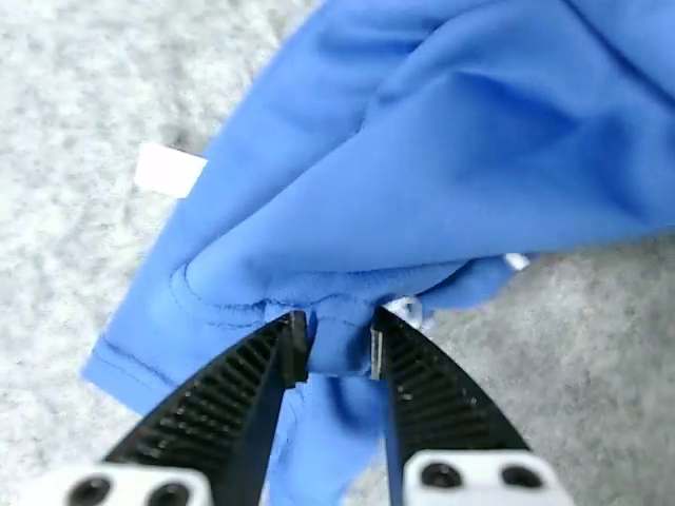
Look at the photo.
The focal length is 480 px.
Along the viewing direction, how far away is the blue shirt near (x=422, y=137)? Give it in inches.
5 inches
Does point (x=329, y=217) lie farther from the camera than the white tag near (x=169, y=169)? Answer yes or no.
no
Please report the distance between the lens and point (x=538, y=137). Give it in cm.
14 centimetres
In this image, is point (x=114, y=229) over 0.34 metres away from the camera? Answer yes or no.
no
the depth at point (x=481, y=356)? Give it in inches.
6 inches
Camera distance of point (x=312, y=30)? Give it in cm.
14 centimetres
